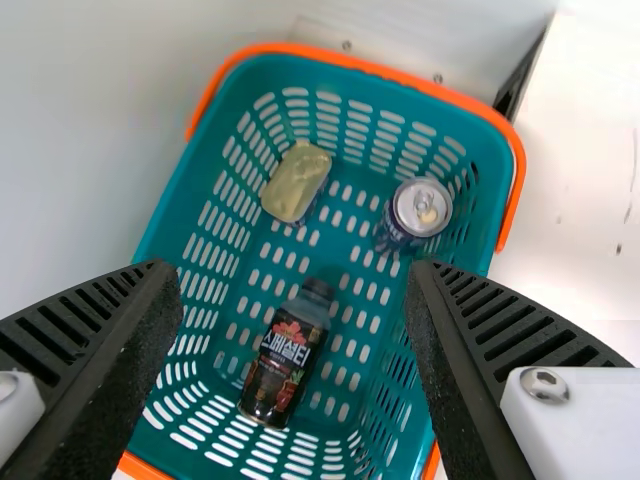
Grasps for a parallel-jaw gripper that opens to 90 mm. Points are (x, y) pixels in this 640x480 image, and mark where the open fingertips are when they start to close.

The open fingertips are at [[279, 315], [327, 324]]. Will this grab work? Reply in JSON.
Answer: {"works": false, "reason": "too_narrow"}

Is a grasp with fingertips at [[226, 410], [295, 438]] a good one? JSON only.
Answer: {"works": false, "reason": "slips"}

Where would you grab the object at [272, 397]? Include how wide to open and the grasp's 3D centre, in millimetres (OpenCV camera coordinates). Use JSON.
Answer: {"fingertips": [[258, 332], [326, 363]], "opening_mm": 85, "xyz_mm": [-31, 128, 440]}

